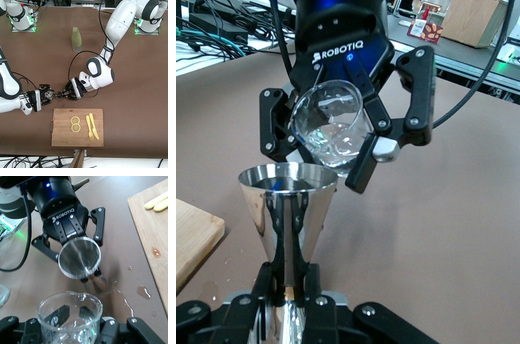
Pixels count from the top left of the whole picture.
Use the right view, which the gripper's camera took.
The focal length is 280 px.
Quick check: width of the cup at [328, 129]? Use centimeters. Just about 6 cm.
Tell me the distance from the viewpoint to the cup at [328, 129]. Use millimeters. Somewhere near 205 mm.
